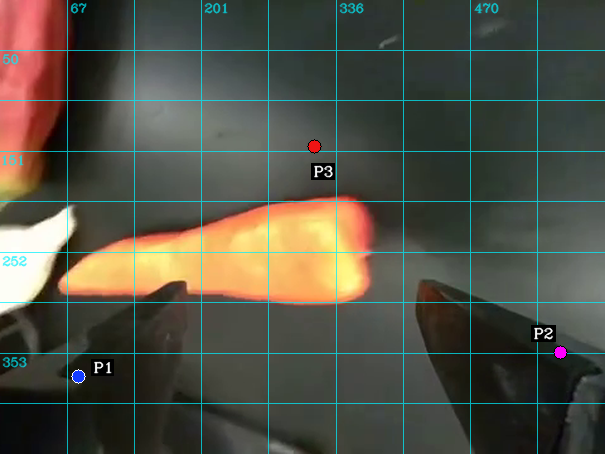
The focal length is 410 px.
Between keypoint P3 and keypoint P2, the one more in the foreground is keypoint P2.
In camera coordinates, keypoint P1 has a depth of 57 mm.
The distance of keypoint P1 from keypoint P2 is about 75 mm.
